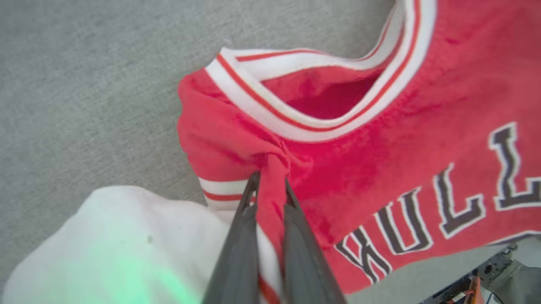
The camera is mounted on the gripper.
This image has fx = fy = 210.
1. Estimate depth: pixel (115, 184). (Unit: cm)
12.2 centimetres
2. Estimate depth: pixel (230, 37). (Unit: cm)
11.8 centimetres
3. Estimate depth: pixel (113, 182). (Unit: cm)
12.2 centimetres
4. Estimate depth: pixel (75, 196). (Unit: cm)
12.0 centimetres
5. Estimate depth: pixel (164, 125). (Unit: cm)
12.0 centimetres
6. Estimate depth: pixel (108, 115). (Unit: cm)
11.7 centimetres
